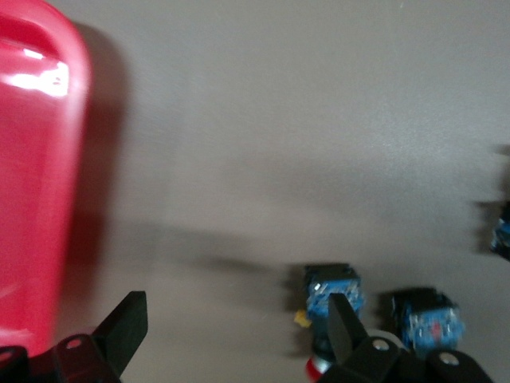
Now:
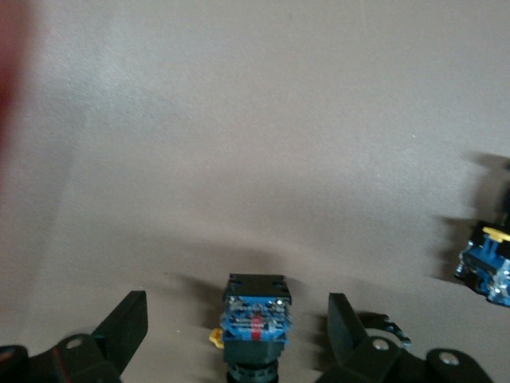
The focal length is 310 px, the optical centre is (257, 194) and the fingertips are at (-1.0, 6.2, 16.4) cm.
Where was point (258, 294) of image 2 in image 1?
[334, 279]
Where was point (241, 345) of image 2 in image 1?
[324, 323]
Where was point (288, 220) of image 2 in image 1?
[346, 217]
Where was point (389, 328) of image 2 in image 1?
[437, 299]
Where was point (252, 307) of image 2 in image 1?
[331, 291]
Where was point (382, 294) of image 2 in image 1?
[430, 269]
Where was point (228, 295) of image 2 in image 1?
[311, 283]
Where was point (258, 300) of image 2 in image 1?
[336, 284]
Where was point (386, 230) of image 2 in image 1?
[428, 217]
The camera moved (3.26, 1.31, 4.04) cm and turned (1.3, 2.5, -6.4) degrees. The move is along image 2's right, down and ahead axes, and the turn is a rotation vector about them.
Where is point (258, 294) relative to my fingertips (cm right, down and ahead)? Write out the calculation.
Match in image 1: (334, 279)
Lens distortion: small
With the camera's turn undone = (334, 279) rotated by (-1.3, -2.5, 6.4) degrees = (310, 293)
Parallax in x = 310 - 258 = 52 px
Pixels from centre = 310 - 257 = 53 px
Depth = (focal length × move right - pixels from centre × move ahead) / parallax = (310 × 3.26 - 53 × 4.04) / 52 = (1010.6 - 214.12) / 52 = 796.48 / 52 = 15.3 cm
Right of the camera = (x - centre x) × depth / focal length = (258 - 257) × 15.3 / 310 = 0.0 cm
Down from the camera = (y - centre y) × depth / focal length = (294 - 194) × 15.3 / 310 = 4.9 cm
Offset = (right, down, depth) - fingertips = (0.0, 4.9, 15.3) - (-1.0, 6.2, 16.4) = (1.0, -1.3, -1.1) cm
Is that point where the fingertips would close? maybe
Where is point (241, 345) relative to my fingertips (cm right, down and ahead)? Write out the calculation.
Match in image 1: (324, 323)
Lens distortion: small
With the camera's turn undone = (324, 323) rotated by (-1.3, -2.5, 6.4) degrees = (295, 336)
Parallax in x = 295 - 241 = 54 px
Pixels from centre = 295 - 257 = 38 px
Depth = (focal length × move right - pixels from centre × move ahead) / parallax = (310 × 3.26 - 38 × 4.04) / 54 = (1010.6 - 153.52) / 54 = 857.08 / 54 = 15.9 cm
Right of the camera = (x - centre x) × depth / focal length = (241 - 257) × 15.9 / 310 = -0.8 cm
Down from the camera = (y - centre y) × depth / focal length = (345 - 194) × 15.9 / 310 = 7.7 cm
Offset = (right, down, depth) - fingertips = (-0.8, 7.7, 15.9) - (-1.0, 6.2, 16.4) = (0.2, 1.5, -0.5) cm
Is that point where the fingertips would close? maybe
